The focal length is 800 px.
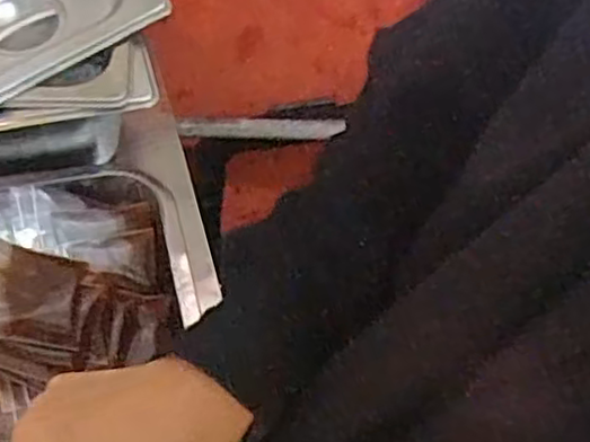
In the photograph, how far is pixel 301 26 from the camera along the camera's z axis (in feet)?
2.47

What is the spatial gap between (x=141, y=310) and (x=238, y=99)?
1.208 ft

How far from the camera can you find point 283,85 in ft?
2.62

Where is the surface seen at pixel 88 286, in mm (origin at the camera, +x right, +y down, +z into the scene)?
(-123, 40, 462)

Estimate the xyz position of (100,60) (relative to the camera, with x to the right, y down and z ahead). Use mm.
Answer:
(-124, -104, 497)

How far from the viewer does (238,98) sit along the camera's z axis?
790mm

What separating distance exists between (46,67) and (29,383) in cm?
19.9

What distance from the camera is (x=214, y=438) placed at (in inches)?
11.74

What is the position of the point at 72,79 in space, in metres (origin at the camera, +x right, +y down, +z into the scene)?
(-0.141, -0.090, 0.489)

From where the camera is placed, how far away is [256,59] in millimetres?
763

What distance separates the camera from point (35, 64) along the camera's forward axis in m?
0.48

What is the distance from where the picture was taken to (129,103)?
1.608 feet

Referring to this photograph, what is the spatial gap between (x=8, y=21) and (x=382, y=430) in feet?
1.14

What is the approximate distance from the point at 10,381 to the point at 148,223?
0.14 meters

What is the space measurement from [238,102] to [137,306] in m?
0.37

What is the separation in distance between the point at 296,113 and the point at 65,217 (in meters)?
0.38

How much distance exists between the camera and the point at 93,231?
19.57 inches

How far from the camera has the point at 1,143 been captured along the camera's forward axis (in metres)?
0.52
